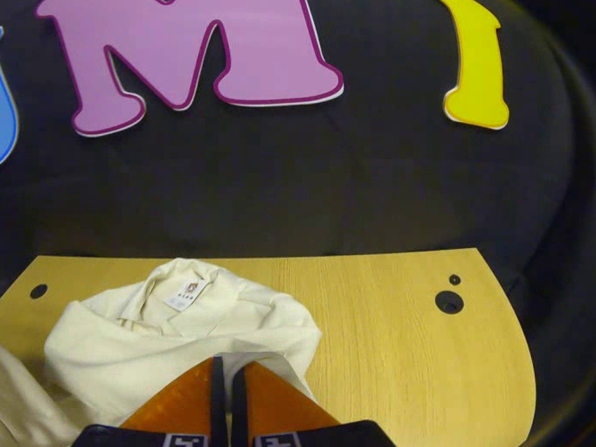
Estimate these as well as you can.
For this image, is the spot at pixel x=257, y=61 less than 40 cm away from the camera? yes
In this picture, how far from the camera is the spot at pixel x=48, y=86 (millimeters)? around 233 mm
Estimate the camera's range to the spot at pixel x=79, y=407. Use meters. around 0.20 m
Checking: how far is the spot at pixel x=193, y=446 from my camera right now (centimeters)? around 5 cm
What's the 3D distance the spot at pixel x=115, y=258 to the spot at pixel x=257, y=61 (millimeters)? around 536 mm
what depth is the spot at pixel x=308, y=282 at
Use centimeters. around 49 cm
